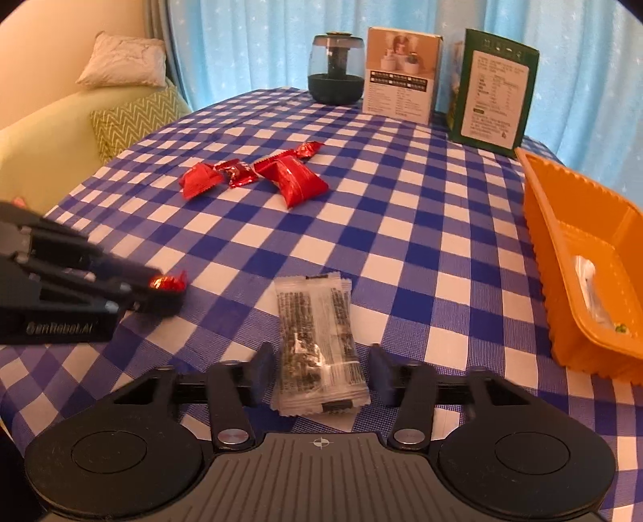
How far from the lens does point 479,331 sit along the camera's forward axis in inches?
6.91

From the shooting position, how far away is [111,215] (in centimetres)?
27.1

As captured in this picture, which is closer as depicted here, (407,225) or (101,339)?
(101,339)

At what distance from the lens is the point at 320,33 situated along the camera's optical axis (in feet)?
2.33

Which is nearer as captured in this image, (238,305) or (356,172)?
(238,305)

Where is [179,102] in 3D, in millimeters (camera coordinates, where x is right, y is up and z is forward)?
(-642, 801, 1090)

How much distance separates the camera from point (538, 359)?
157mm

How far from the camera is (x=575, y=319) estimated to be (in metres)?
0.11

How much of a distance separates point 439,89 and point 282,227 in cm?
53.9

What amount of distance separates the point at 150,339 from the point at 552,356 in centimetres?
26.9

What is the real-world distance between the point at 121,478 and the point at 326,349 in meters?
0.10

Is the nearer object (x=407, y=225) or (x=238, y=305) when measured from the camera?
(x=238, y=305)

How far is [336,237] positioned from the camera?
0.24 metres

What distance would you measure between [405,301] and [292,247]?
3.73 inches

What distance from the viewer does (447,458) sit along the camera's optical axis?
0.05 metres

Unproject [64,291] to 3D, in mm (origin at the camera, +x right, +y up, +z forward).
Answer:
(-109, -6, 93)

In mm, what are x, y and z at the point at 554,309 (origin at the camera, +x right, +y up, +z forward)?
(163, -22, 163)

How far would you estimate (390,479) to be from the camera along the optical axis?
4.5cm

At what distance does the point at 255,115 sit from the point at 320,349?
1.660 ft

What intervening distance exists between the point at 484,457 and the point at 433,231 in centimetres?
22.8

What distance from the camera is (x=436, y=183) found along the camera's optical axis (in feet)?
1.03

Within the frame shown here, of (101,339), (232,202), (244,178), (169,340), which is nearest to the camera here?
(101,339)

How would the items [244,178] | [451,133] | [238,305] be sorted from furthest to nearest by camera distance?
1. [451,133]
2. [244,178]
3. [238,305]
